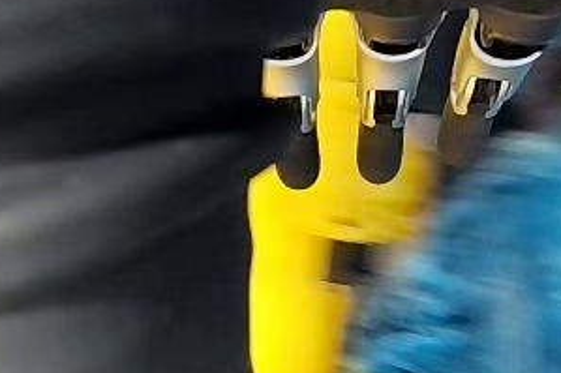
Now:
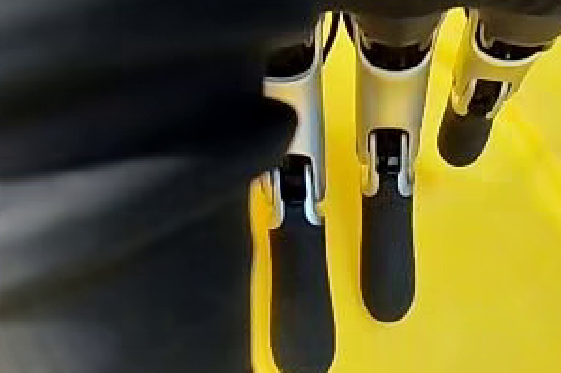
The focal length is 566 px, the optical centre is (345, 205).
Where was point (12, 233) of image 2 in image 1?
on the gripper
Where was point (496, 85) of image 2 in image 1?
on the gripper
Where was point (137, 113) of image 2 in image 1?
on the gripper
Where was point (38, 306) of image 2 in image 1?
on the gripper
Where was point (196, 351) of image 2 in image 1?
on the gripper
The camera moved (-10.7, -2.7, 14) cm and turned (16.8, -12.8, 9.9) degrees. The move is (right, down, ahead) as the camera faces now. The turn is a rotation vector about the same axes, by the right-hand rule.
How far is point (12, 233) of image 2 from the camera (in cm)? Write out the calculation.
In image 1: it moves with the camera, so can't triangulate
Depth ≈ 4.5 cm
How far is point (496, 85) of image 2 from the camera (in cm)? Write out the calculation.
In image 1: it moves with the camera, so can't triangulate
Depth ≈ 13.1 cm
